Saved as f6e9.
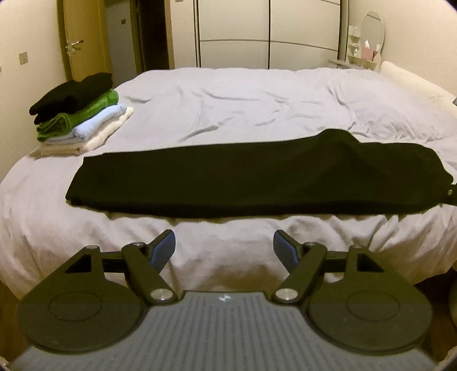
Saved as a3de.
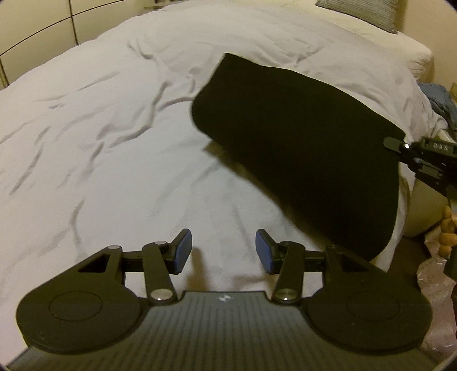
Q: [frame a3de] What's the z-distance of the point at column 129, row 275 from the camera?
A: It's about 0.161 m away.
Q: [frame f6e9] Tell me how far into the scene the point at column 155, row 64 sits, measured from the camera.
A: The point at column 155, row 64 sits about 3.035 m away.
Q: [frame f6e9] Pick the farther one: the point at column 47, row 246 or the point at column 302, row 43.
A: The point at column 302, row 43 is the farther one.
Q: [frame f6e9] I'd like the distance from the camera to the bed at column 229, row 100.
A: The camera is 0.772 m from the bed at column 229, row 100.
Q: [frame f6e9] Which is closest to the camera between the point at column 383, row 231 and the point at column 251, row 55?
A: I'd say the point at column 383, row 231.
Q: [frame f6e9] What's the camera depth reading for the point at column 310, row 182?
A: Maybe 0.318 m.
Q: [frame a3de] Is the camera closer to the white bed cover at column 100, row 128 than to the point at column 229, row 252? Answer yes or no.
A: No.
